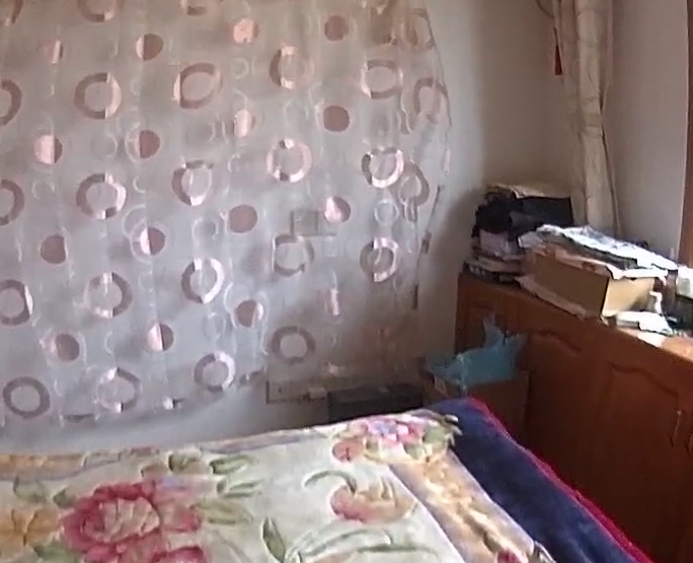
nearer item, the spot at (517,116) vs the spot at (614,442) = spot at (614,442)
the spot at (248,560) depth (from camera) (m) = 0.94
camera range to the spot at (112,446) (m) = 1.98
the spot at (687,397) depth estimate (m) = 1.40
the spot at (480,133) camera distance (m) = 2.32
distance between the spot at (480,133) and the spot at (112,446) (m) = 1.76
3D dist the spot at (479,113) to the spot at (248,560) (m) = 1.88
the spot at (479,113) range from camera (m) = 2.30
